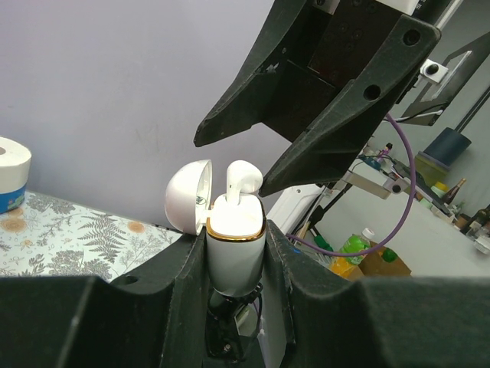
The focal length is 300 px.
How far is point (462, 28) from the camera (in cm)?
225.8
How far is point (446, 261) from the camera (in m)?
1.917
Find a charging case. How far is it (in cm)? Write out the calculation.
Position in the image: (235, 228)
Endpoints: (184, 166), (260, 277)
Apparent size = √((260 − 184)² + (277 − 166)²) = 135 px
Physical size ≈ 5.3 cm
Distance = focal length × physical size ÷ apparent size = 300 × 5.3 ÷ 135 = 11.8 cm
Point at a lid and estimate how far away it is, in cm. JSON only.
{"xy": [187, 195], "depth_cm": 10.7}
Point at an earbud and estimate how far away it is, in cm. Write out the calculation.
Position in the image: (243, 176)
Endpoints: (226, 182), (261, 183)
Apparent size = √((261 − 226)² + (183 − 182)²) = 35 px
Physical size ≈ 1.7 cm
Distance = focal length × physical size ÷ apparent size = 300 × 1.7 ÷ 35 = 14.6 cm
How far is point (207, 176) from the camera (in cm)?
13.7
